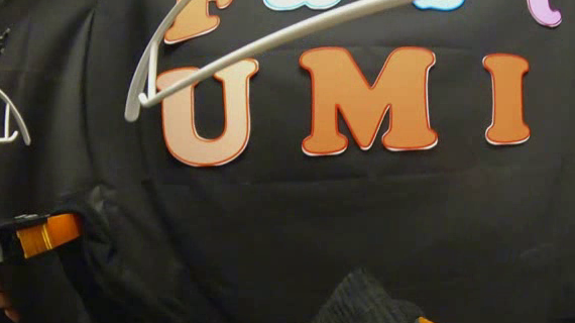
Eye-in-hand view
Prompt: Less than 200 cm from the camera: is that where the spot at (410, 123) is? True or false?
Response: True.

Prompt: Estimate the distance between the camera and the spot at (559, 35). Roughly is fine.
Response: 79 cm.

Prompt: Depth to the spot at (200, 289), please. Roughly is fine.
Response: 96 cm.

